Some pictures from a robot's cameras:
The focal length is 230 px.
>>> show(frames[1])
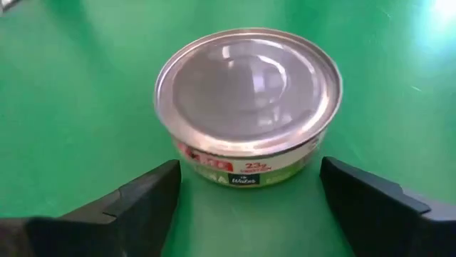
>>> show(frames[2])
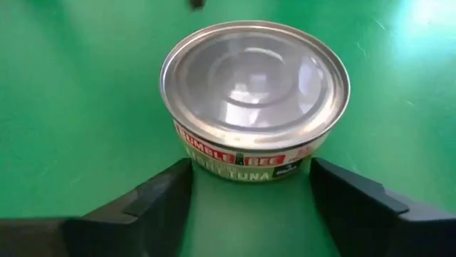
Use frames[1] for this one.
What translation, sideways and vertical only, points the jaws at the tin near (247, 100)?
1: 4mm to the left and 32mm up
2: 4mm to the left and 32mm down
1

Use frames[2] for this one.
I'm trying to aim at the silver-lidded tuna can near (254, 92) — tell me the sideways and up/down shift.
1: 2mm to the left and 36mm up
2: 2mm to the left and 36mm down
1

